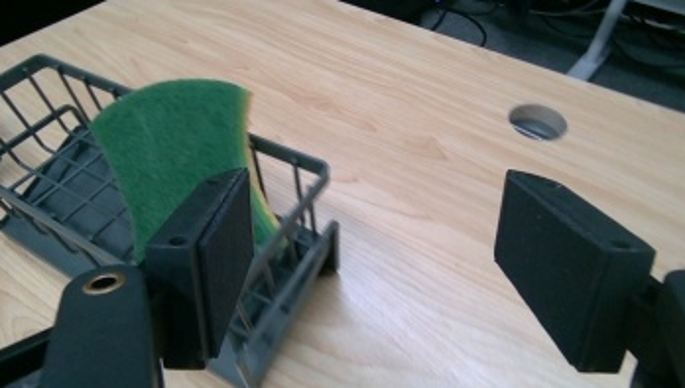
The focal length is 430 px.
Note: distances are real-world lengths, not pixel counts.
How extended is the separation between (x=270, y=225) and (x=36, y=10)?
1.131 meters

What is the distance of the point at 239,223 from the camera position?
91mm

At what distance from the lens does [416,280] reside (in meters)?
0.282

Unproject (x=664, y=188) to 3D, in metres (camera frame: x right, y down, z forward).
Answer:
(0.247, -0.005, 0.328)

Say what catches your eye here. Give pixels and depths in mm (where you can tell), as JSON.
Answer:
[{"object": "basket", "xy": [24, 77]}, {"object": "sponge", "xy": [168, 156], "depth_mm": 199}]

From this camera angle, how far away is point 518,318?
264 millimetres

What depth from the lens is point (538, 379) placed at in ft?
0.793

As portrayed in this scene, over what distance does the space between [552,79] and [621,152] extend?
0.105 meters

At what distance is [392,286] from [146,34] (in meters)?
0.414

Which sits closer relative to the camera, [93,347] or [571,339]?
[93,347]

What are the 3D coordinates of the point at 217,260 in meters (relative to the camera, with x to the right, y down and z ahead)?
(-0.023, 0.012, 0.077)

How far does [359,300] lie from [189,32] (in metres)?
0.383

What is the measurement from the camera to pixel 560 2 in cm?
179.5

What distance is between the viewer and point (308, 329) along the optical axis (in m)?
0.262

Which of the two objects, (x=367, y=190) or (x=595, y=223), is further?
(x=367, y=190)

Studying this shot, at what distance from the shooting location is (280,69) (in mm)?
439

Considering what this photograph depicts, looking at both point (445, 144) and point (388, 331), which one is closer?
point (388, 331)

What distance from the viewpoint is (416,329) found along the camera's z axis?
0.855 feet
